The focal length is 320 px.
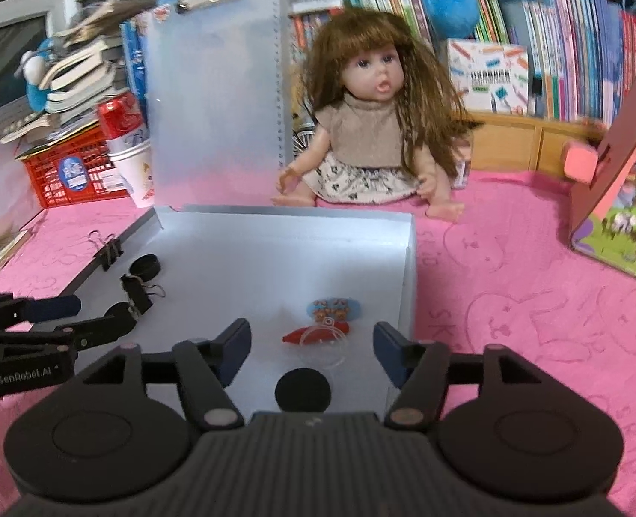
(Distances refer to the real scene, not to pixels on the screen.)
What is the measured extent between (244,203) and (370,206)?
0.533 ft

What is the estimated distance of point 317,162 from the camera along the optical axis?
37.2 centimetres

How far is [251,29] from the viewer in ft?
1.055

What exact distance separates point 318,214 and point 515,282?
0.191 metres

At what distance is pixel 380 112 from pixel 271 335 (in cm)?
25.1

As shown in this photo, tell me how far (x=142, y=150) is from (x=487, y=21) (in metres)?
0.536

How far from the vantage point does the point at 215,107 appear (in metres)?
0.371

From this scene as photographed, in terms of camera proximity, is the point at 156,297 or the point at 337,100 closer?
the point at 156,297

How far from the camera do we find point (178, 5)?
0.307 metres

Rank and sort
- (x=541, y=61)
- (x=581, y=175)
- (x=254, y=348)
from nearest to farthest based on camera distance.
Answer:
(x=254, y=348)
(x=581, y=175)
(x=541, y=61)

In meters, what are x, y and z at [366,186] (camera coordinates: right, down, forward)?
(0.057, -0.086, 0.370)

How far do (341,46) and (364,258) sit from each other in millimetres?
209

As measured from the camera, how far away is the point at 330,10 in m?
0.318

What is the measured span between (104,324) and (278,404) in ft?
0.415

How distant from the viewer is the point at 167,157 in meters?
0.405

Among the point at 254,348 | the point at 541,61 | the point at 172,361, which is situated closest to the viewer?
the point at 172,361

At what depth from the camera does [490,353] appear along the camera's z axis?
0.082m

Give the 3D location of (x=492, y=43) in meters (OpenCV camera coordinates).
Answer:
(0.228, -0.276, 0.297)

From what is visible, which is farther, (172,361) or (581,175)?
(581,175)

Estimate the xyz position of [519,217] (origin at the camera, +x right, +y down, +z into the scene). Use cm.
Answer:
(23.0, -4.5, 30.9)

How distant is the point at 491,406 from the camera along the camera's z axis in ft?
0.182

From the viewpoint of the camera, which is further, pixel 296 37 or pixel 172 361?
pixel 296 37

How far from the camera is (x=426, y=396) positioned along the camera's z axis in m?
0.065
